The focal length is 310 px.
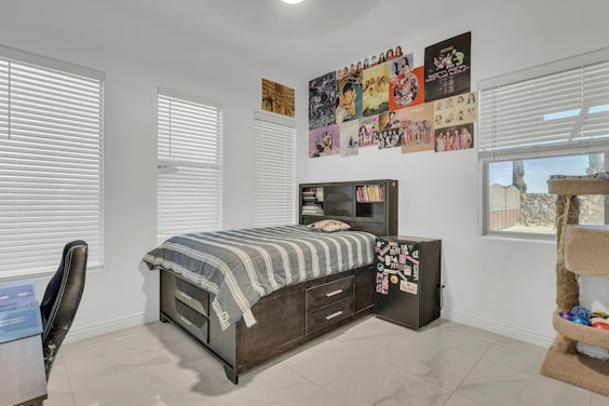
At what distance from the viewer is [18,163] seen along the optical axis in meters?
2.24

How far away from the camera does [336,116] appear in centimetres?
397

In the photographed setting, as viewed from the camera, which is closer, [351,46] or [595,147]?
[595,147]

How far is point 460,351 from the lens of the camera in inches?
94.1

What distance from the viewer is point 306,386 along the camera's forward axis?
6.31 ft

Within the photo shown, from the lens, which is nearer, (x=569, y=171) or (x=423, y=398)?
(x=423, y=398)

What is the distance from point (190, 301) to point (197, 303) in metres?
0.11

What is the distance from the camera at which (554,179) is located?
214cm

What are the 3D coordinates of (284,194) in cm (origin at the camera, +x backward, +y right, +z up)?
(-413, -28, 11)

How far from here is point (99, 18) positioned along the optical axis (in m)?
2.58

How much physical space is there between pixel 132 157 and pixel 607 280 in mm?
3902

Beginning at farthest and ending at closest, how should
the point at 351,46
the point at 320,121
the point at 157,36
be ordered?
the point at 320,121
the point at 351,46
the point at 157,36

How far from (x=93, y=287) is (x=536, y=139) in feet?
12.8

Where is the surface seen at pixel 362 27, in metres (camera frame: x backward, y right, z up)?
(-3.07, 0.57, 1.75)

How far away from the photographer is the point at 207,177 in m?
3.33

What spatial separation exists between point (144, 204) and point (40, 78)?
1.25m

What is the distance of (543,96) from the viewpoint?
2522mm

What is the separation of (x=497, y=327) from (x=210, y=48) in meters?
3.91

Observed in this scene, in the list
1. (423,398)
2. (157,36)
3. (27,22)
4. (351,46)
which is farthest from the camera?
(351,46)

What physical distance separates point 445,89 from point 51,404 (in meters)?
3.79

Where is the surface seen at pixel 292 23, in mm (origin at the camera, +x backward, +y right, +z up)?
(-1782, -75, 1050)

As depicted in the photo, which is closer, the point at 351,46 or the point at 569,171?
the point at 569,171

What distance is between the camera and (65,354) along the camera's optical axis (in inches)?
87.8
